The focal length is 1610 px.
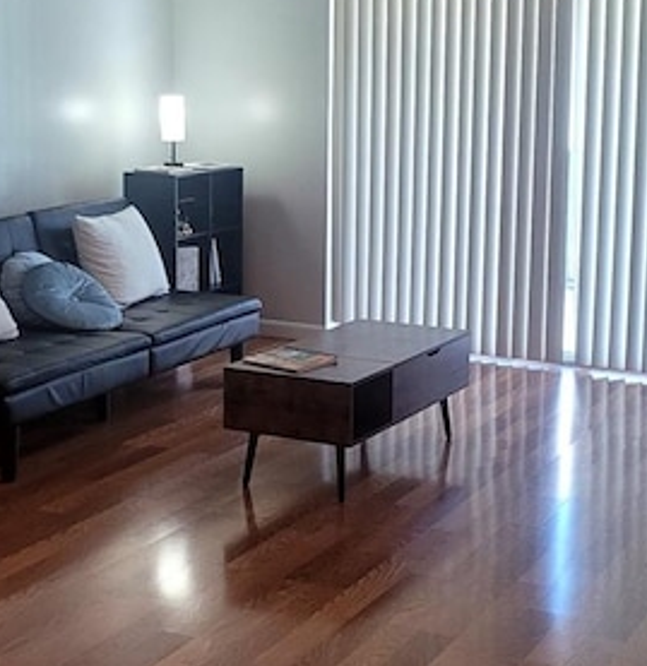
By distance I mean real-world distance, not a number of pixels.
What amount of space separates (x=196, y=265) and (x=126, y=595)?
3542 mm

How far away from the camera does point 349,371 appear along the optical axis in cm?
558

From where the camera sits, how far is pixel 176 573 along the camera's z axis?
4.73 m

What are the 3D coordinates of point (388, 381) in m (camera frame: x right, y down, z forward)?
(0.23, 0.17, 5.65)

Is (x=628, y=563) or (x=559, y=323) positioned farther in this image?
(x=559, y=323)

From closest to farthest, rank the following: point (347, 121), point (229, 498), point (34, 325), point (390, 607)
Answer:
point (390, 607)
point (229, 498)
point (34, 325)
point (347, 121)

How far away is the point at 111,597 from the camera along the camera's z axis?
178 inches

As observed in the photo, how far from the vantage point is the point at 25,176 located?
289 inches

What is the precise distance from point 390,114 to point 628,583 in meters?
3.77

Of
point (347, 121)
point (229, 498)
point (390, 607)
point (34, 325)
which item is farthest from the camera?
point (347, 121)

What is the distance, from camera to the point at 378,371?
5.60 metres

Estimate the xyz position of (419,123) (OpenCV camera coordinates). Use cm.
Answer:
(47, -100, 781)

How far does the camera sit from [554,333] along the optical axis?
7573 millimetres

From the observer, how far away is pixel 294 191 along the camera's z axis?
8.20 m

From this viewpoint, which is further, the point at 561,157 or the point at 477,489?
the point at 561,157

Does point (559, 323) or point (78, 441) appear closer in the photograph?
point (78, 441)

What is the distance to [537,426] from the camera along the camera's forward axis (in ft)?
21.3

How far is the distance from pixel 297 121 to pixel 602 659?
459 cm

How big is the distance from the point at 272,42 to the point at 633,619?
4.54 metres

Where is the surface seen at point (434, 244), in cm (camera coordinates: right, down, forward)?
(54, -43, 788)

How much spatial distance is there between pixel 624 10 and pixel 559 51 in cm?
35

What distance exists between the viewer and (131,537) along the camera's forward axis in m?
5.08

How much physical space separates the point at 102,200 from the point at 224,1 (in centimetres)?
130
